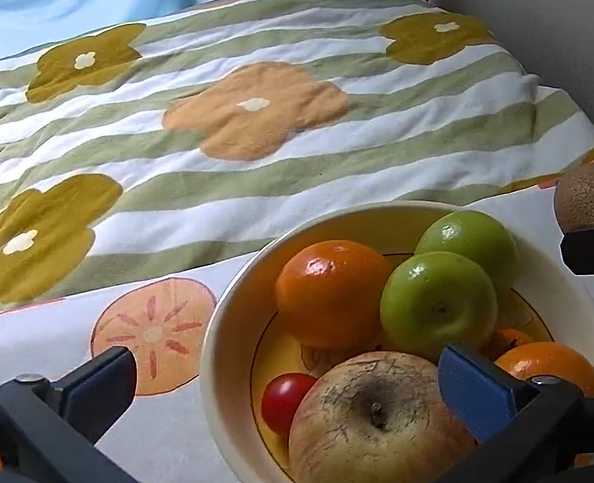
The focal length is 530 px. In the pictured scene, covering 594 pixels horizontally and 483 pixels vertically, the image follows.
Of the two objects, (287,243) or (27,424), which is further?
(287,243)

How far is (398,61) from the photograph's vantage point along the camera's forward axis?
2.875 ft

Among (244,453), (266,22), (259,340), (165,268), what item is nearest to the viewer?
(244,453)

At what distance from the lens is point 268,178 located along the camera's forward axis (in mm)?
687

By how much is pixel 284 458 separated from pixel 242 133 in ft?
1.96

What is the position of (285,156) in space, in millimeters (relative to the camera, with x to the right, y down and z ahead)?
(-15, -117, 720)

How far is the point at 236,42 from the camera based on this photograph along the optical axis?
977 millimetres

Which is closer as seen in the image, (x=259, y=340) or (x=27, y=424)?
(x=27, y=424)

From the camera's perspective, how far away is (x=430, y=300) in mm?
216

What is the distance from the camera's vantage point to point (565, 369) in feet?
0.58

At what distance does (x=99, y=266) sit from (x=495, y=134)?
21.59 inches

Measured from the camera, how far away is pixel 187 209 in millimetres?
650

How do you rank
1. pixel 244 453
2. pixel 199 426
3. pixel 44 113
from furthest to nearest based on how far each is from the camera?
pixel 44 113 → pixel 199 426 → pixel 244 453

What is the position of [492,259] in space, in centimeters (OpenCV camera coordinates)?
(9.8, 0.9, 25.1)

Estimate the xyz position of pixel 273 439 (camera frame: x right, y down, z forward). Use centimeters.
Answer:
(-1.1, 9.4, 23.7)

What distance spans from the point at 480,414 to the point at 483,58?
82.0cm

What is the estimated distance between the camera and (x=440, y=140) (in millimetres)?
701

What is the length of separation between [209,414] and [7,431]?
0.14m

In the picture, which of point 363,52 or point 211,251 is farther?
point 363,52

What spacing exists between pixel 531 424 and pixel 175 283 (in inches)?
10.78

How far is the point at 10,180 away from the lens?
0.77 meters

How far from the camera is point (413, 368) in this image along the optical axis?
0.19 meters

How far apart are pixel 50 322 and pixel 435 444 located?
0.830 feet
